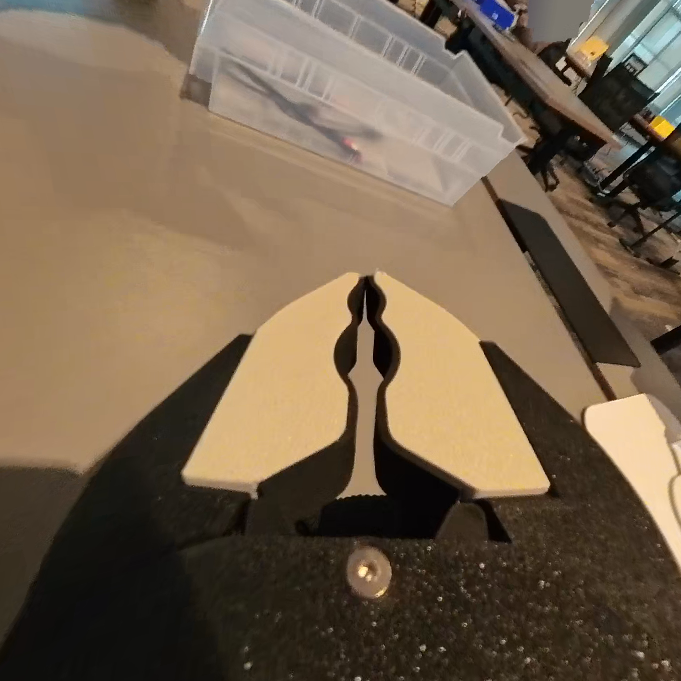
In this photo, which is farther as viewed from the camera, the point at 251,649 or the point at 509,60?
the point at 509,60

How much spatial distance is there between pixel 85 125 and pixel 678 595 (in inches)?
13.17

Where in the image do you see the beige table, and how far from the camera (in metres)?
(79, 215), 0.212 metres

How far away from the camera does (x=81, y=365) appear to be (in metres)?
0.177

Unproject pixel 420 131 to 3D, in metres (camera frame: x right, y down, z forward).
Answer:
(0.073, -0.192, 0.327)

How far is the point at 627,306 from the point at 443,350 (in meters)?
3.250

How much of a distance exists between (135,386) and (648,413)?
1.424 ft

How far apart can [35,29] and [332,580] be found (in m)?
0.403

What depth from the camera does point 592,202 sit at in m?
3.761

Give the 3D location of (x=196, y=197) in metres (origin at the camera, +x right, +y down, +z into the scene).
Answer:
(-0.095, -0.099, 0.257)

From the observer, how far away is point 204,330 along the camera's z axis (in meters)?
0.210

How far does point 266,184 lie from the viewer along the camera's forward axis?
0.973ft

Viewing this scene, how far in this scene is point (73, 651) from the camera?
0.159ft

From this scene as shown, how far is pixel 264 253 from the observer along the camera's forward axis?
25.8 cm

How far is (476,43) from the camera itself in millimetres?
2316

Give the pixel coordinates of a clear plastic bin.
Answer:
(343, 79)

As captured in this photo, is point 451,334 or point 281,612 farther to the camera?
point 451,334

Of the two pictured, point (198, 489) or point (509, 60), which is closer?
point (198, 489)

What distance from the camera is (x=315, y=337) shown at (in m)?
0.097
